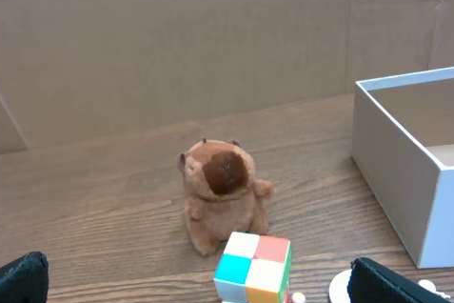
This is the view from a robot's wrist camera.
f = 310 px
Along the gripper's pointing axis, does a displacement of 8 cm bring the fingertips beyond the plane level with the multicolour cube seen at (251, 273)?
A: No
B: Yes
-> A
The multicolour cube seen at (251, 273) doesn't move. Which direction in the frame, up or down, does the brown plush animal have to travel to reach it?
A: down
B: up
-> A
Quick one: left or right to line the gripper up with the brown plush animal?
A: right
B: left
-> A
